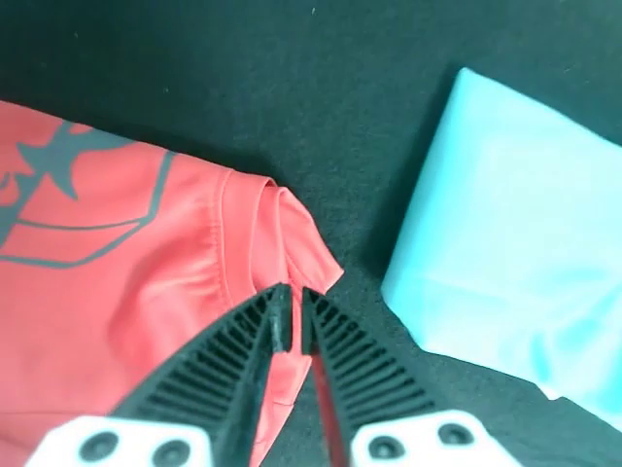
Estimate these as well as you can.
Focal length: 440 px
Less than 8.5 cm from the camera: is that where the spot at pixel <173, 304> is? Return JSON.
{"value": false}

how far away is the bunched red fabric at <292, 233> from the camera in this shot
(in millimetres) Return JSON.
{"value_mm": 221}

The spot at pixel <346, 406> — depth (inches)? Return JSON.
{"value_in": 3.3}

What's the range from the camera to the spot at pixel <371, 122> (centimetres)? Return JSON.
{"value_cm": 24.1}

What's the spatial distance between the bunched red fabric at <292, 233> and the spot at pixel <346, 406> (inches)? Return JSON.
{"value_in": 5.5}

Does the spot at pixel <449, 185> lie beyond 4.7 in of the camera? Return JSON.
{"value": true}

